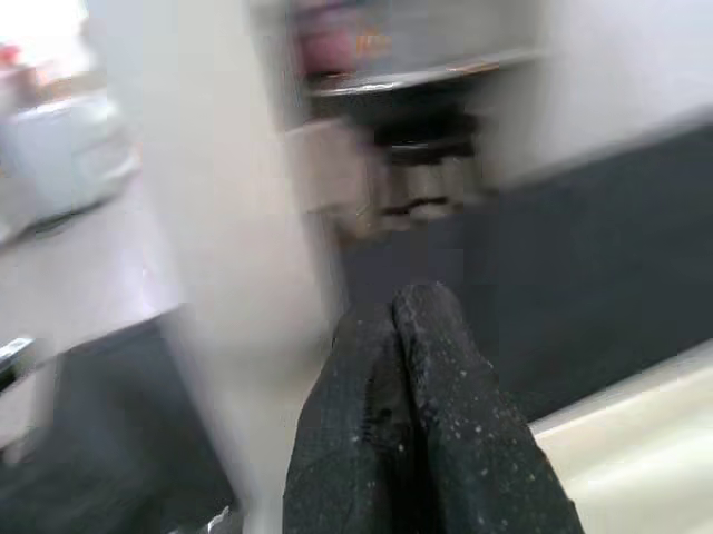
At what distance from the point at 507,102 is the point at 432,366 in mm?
973

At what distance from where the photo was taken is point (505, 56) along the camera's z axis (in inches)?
33.73

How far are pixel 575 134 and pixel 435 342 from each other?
892mm

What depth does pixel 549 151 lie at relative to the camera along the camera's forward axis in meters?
0.892

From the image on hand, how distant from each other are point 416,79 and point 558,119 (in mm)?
281

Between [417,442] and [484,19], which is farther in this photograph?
[484,19]

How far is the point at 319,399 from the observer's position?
6.4cm

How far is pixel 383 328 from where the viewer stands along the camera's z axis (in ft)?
0.244

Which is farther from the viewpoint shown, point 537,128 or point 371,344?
point 537,128

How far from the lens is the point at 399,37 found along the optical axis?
2.782ft

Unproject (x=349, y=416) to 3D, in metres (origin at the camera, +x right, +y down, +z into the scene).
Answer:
(-0.001, 0.020, 0.059)

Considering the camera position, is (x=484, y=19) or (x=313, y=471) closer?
(x=313, y=471)

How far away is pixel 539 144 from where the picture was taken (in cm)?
90.6

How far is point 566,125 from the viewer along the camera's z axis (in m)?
0.843

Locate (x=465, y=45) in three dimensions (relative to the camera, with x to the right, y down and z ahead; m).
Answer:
(0.197, -0.404, 0.835)

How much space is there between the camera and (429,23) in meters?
0.811

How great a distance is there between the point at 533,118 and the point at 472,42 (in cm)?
19.4

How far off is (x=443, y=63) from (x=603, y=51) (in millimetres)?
266

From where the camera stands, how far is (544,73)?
85.4 centimetres

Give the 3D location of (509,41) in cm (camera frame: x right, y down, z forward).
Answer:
(28.6, -41.8, 85.2)
